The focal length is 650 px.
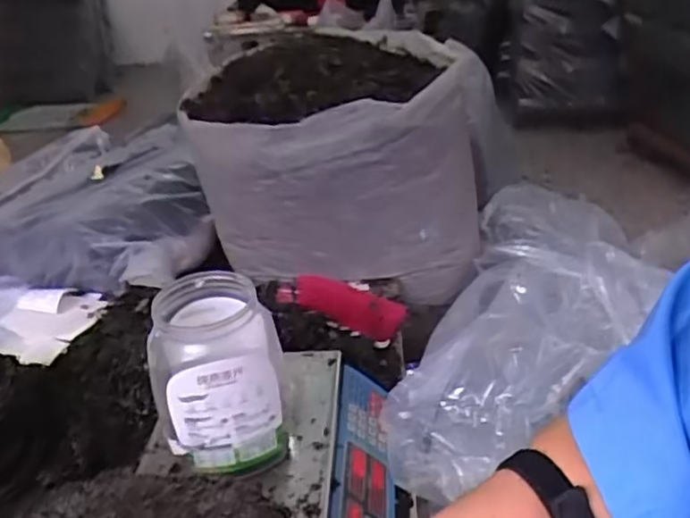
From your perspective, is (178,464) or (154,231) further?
(154,231)

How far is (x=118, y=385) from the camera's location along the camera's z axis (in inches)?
37.93

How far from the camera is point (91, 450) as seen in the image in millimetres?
889

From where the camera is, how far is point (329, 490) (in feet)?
2.376

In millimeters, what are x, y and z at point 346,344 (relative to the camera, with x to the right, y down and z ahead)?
(2, 130, 995)

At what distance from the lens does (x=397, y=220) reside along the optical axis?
1.177m

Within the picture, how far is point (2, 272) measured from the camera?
1276 millimetres

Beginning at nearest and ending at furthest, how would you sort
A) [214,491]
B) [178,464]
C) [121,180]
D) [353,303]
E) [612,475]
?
1. [612,475]
2. [214,491]
3. [178,464]
4. [353,303]
5. [121,180]

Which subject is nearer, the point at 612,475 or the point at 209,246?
the point at 612,475

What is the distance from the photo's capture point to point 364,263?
3.922 ft

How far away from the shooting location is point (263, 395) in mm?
696

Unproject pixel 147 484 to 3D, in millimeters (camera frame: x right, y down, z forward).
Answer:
(-158, 181, 523)

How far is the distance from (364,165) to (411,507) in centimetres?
54.4

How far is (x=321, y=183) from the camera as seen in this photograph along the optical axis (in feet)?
3.560

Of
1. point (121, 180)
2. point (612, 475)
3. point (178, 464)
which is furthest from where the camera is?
point (121, 180)

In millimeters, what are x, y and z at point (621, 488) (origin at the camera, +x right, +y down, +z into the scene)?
(141, 118, 333)

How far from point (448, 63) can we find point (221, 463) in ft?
3.001

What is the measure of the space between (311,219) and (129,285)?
1.204ft

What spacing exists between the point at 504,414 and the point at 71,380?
616 millimetres

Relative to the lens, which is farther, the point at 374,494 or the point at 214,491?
the point at 374,494

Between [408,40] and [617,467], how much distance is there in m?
1.166

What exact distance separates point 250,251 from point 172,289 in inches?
20.38

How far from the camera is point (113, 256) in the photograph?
3.863 ft
